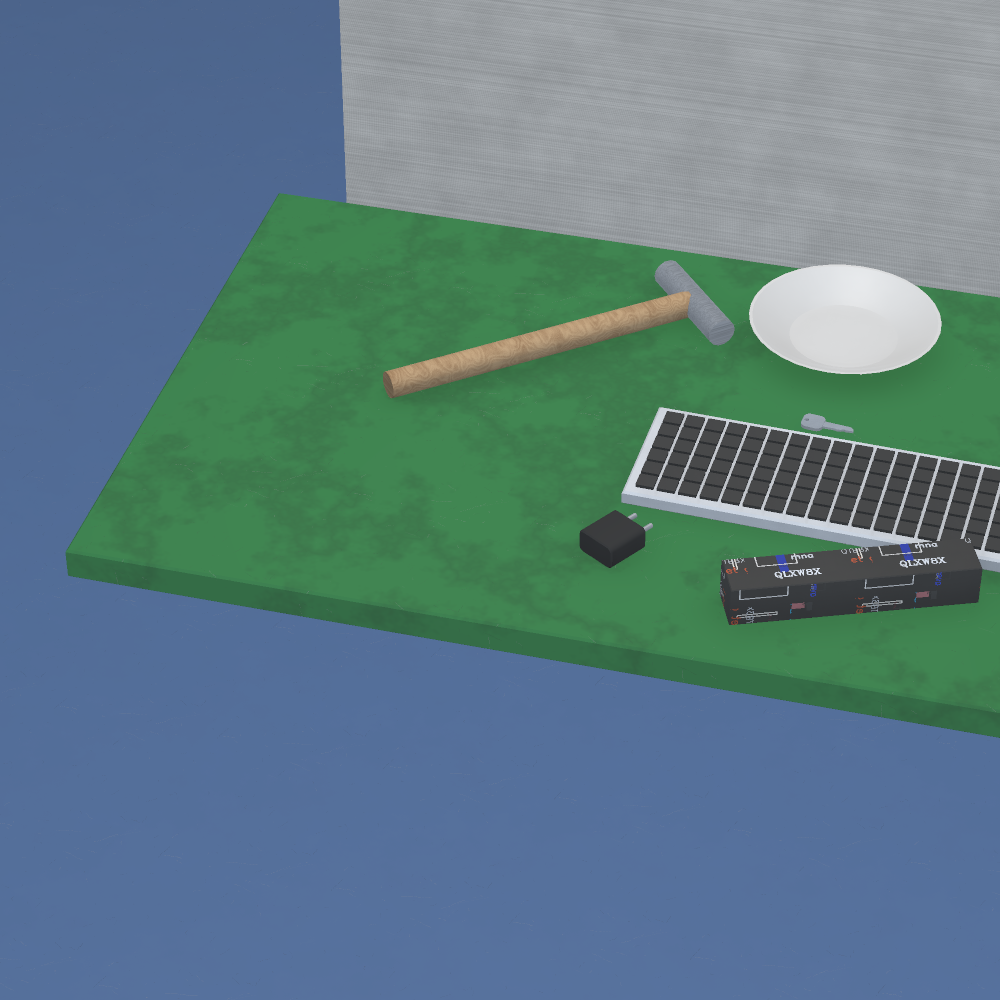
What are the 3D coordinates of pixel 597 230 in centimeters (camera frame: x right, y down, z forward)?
(10.4, -28.8, 327.1)

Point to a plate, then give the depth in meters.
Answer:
[845,319], 2.862 meters

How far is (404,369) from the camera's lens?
2763 mm

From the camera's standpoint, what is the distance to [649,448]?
2.689m

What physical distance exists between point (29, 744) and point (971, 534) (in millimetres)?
1305

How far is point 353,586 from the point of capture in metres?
2.563

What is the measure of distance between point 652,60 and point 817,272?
361 mm

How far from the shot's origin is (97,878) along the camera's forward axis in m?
3.301

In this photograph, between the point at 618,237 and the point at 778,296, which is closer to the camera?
the point at 778,296

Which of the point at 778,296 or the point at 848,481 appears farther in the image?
the point at 778,296

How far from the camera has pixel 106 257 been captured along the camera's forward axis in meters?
4.246

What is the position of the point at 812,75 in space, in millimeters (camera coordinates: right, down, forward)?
(316, -429, 3089)

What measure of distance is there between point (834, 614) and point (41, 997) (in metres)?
1.070

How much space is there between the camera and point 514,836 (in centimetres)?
335.1

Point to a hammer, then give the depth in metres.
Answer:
[572, 335], 2.813 metres

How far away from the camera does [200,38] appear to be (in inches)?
185.91

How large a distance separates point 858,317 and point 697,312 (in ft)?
0.506

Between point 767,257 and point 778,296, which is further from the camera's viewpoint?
point 767,257

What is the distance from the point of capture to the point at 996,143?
3.081 meters
